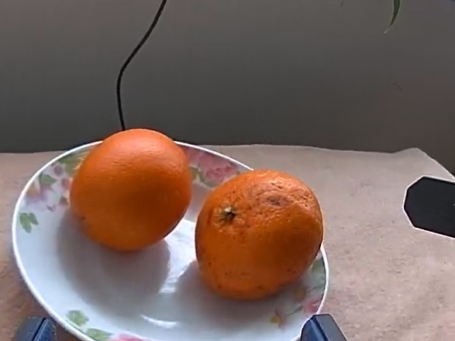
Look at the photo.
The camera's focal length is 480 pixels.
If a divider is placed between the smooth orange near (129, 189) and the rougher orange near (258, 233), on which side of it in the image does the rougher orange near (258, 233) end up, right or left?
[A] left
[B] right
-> [B]
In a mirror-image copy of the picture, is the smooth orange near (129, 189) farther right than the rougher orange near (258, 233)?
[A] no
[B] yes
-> [B]
